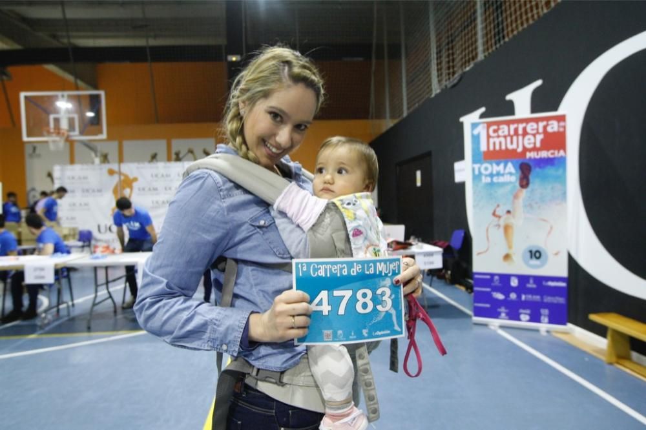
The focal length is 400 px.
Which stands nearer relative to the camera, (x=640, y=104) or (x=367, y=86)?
(x=640, y=104)

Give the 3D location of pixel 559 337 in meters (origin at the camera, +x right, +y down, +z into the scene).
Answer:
(2.38, 1.23, 4.04)

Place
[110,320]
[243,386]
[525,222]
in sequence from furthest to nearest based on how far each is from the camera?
[110,320] → [525,222] → [243,386]

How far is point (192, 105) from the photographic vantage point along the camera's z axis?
38.9 ft

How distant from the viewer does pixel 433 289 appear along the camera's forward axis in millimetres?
6363

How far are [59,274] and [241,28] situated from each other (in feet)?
17.3

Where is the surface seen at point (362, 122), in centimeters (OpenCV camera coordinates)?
(118, -276, 1201)

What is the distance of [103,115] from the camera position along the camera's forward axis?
355 inches

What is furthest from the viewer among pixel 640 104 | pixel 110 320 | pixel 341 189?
pixel 110 320

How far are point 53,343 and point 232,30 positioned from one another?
599 cm

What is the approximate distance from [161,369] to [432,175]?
5656mm

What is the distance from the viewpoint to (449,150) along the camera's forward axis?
21.7 ft

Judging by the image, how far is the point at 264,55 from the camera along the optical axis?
34.3 inches

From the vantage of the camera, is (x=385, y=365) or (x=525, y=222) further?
(x=525, y=222)

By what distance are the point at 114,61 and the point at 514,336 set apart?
10.8m

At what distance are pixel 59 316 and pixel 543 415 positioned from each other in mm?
5734

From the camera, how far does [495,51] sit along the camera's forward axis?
5.27m

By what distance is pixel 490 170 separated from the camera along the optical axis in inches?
173

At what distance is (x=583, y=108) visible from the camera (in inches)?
152

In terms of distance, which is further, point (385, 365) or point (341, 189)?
point (385, 365)

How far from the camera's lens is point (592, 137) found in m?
3.76

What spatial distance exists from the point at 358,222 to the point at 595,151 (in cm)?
379

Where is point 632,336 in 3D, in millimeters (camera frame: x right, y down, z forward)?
(2577, 1015, 3357)
